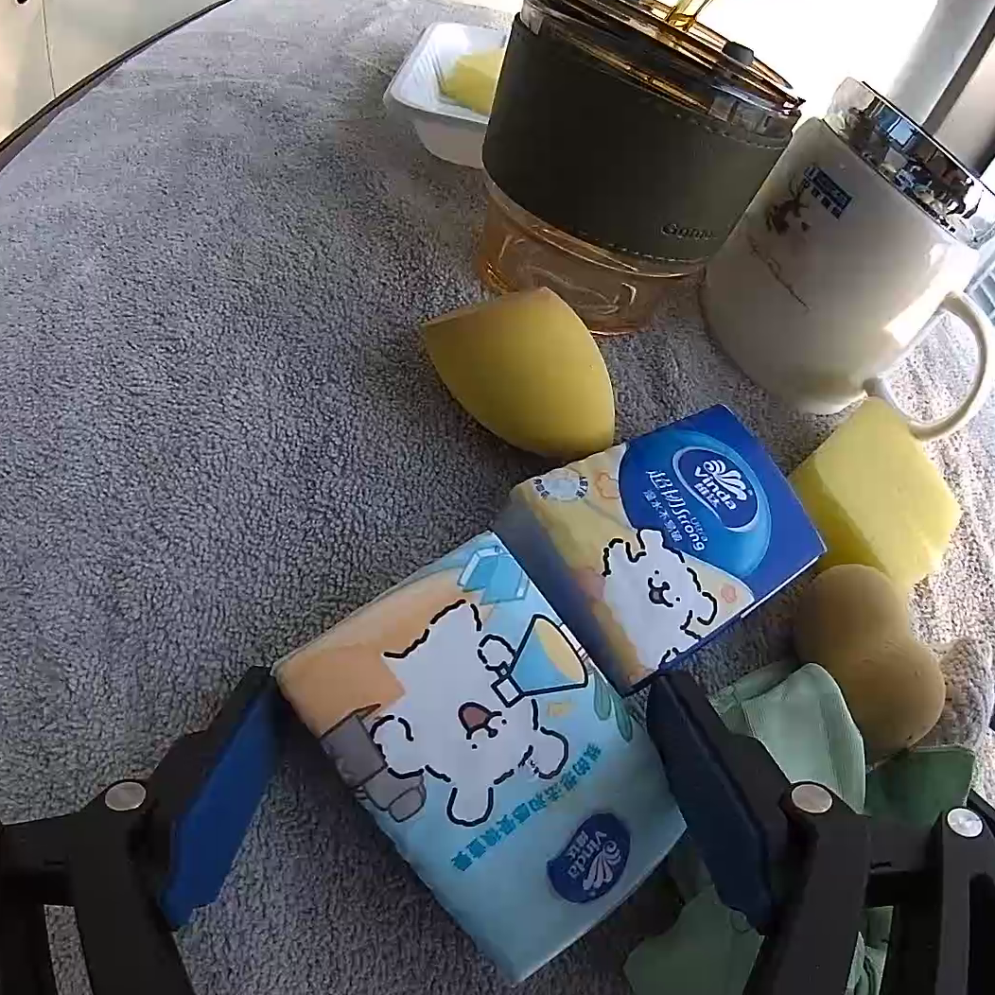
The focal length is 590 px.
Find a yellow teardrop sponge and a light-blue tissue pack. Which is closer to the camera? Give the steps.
Yellow teardrop sponge: at (528, 367), depth ≈ 13.6 cm
Light-blue tissue pack: at (490, 755), depth ≈ 9.7 cm
Comparison: 9.7 < 13.6
Closer: light-blue tissue pack
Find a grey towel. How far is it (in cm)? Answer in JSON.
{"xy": [93, 452], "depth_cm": 13.4}
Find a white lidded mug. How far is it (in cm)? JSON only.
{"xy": [840, 272], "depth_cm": 15.0}
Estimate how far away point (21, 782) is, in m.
0.094
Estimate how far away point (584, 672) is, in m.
0.106
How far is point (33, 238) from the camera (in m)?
0.167
